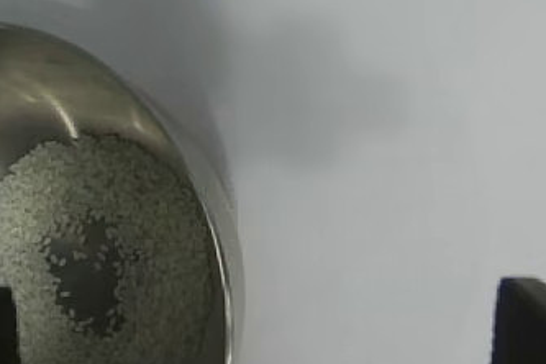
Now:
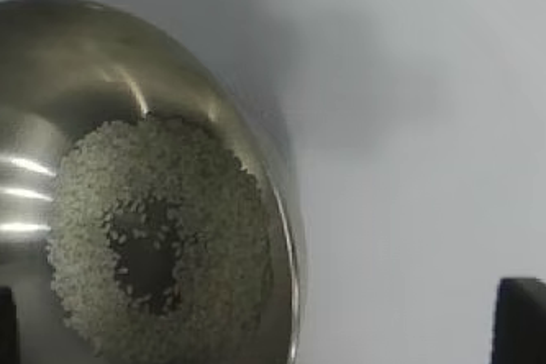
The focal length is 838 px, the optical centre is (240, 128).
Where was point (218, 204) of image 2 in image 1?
[157, 220]
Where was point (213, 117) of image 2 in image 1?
[147, 133]
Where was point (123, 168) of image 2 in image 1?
[60, 189]
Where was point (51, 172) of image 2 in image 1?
out of view
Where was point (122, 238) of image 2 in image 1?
[61, 261]
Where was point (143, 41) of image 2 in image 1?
[68, 63]
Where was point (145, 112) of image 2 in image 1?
[75, 133]
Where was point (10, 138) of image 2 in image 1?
out of view
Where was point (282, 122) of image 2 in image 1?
[216, 135]
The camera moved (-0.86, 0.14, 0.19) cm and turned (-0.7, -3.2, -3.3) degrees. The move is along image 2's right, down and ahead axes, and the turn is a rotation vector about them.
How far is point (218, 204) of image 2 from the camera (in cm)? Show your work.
In image 1: (157, 220)
Lens distortion: small
Corrected for the turn = (157, 220) rotated by (0.7, 3.2, 3.3) degrees = (199, 206)
Disparity in x = 199 - 218 = -19 px
Pixels from centre = 199 - 240 = -41 px
Depth = (focal length * move right - pixels from centre * move ahead) / disparity = (838 * (-0.86) - (-41) * 0.19) / (-19) = (-720.68 - (-7.79)) / (-19) = -712.89 / (-19) = 37.5 cm
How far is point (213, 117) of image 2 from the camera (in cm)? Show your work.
In image 1: (147, 133)
Lens distortion: small
Corrected for the turn = (147, 133) rotated by (0.7, 3.2, 3.3) degrees = (194, 119)
Disparity in x = 194 - 213 = -19 px
Pixels from centre = 194 - 240 = -46 px
Depth = (focal length * move right - pixels from centre * move ahead) / disparity = (838 * (-0.86) - (-46) * 0.19) / (-19) = (-720.68 - (-8.74)) / (-19) = -711.94 / (-19) = 37.5 cm
